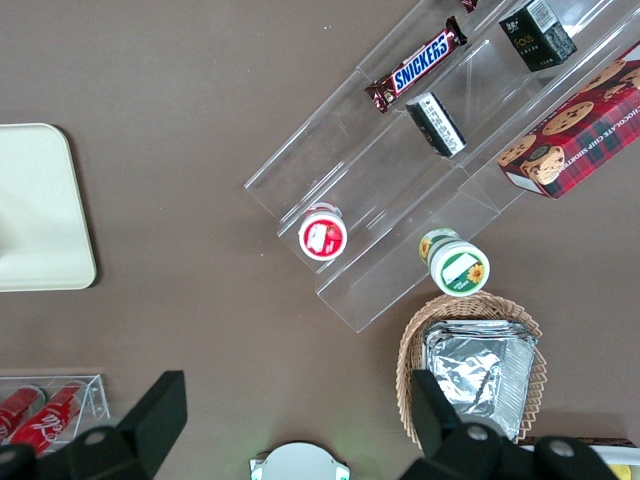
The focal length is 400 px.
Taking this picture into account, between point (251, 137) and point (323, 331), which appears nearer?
point (251, 137)

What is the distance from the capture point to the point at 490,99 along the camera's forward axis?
546mm

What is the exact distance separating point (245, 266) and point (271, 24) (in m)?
0.339

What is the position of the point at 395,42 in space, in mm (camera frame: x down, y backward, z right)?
(-256, -523, 91)

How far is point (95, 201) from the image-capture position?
23.04 inches

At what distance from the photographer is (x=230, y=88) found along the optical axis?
0.539 m

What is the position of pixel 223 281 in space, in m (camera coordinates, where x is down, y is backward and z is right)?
(0.069, -0.618, -0.160)

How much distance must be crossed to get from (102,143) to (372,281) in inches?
16.62

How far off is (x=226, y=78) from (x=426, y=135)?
28.0 cm

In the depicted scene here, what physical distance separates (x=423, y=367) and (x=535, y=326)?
6.82 inches

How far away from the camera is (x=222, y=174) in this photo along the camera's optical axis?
0.573 m

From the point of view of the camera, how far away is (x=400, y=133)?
1.824 feet

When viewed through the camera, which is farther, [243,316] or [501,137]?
[243,316]

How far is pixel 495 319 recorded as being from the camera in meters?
0.590

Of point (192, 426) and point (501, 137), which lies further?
point (192, 426)

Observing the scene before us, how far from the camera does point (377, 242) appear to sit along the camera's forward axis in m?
0.551

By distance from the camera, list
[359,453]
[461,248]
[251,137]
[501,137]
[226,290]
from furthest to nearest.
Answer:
[359,453], [226,290], [251,137], [501,137], [461,248]

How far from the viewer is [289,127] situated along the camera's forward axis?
0.554 m

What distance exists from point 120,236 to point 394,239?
40.6 centimetres

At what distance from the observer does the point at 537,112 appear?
1.581 ft

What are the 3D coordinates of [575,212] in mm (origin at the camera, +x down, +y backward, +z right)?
(-36, -582, 363)

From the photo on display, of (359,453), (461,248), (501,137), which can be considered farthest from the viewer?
(359,453)

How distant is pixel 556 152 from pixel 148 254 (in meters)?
0.547
